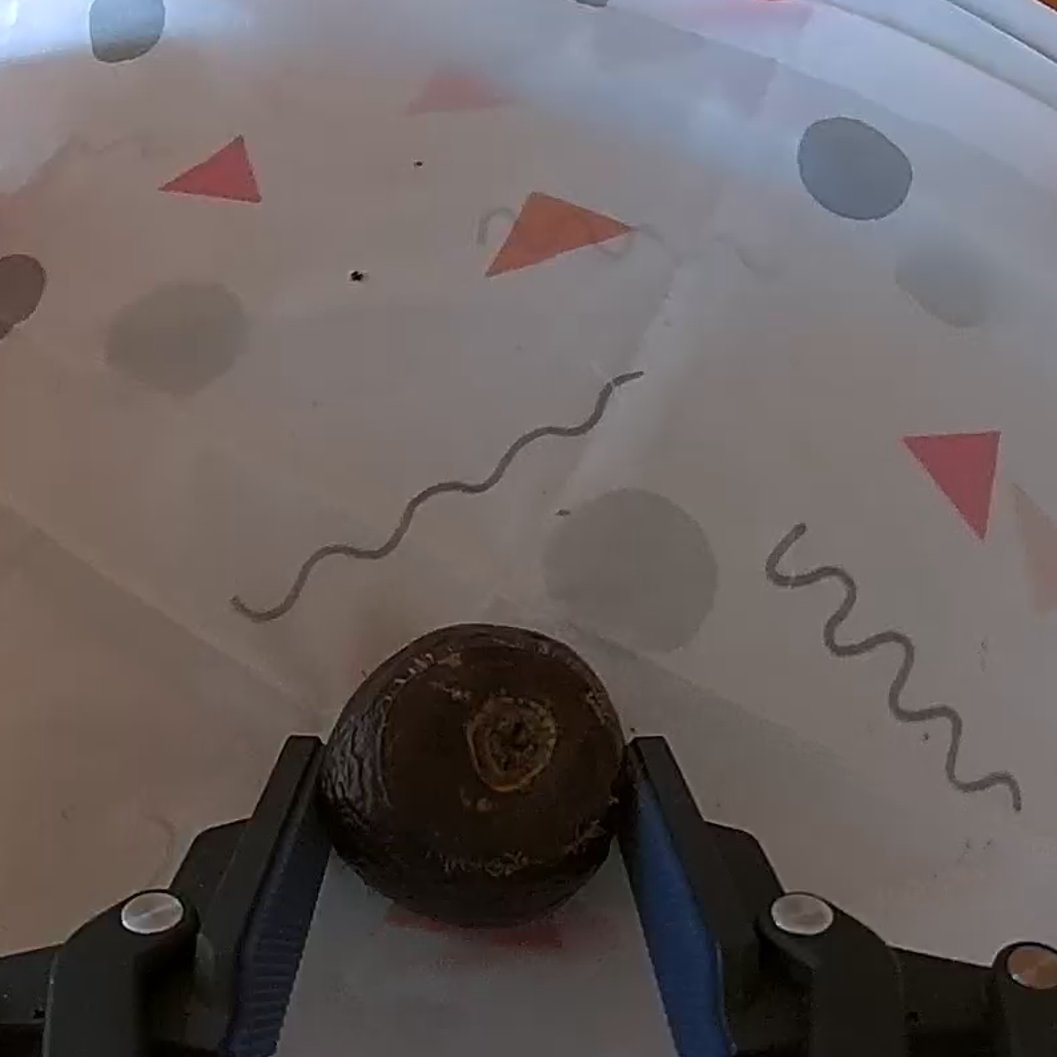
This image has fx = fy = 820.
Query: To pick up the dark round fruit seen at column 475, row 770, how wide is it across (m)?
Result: About 0.040 metres.
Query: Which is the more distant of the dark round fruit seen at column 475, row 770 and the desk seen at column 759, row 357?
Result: The desk.
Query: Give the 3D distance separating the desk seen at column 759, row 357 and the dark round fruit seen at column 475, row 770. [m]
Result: About 0.107 metres.
